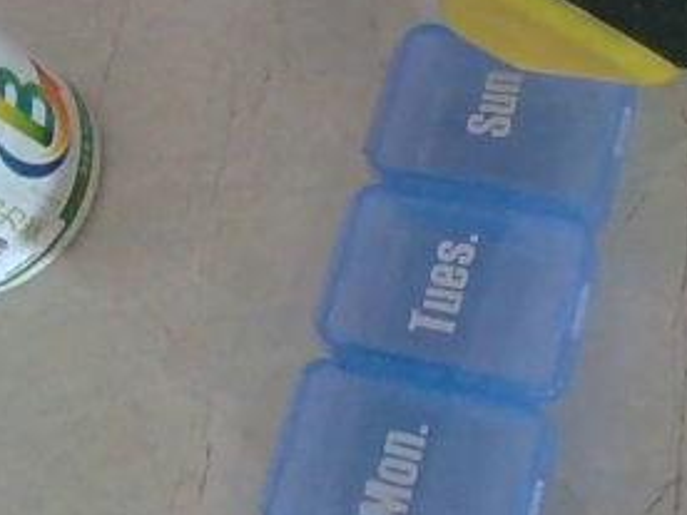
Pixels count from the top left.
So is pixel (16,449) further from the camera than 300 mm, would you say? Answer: No.
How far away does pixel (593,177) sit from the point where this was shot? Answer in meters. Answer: 0.144
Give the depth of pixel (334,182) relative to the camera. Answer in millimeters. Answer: 183
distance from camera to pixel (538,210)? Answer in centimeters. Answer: 14.5
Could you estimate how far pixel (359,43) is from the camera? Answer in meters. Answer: 0.190
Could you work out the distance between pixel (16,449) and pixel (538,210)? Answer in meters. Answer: 0.108
